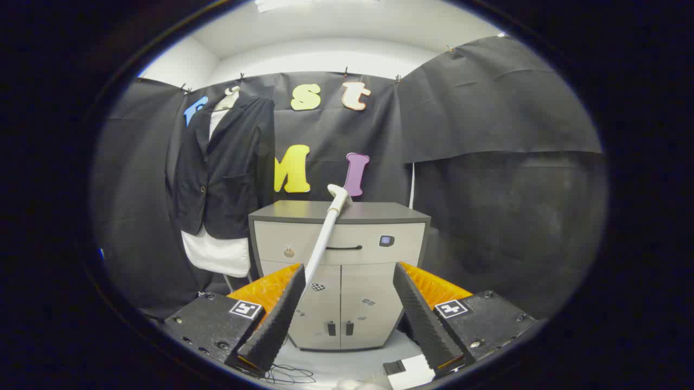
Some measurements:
### Point to a dark handle. Answer in JSON.
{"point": [344, 248]}

### Can the camera see the grey cabinet right now? Answer in JSON.
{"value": true}

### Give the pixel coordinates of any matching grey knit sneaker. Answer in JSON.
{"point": null}

